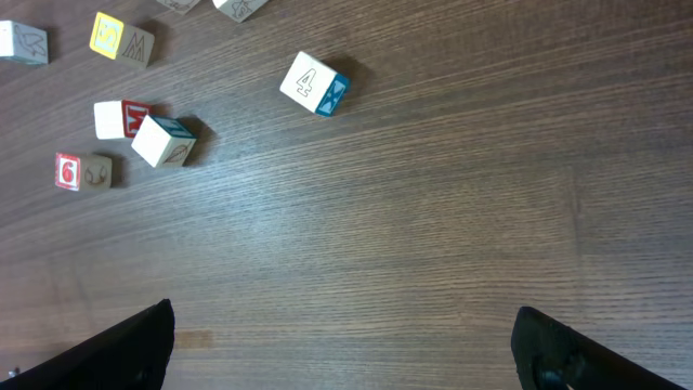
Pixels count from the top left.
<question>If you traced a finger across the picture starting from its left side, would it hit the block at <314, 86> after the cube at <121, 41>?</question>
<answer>yes</answer>
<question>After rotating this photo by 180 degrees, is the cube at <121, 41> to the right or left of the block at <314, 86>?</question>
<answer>right</answer>
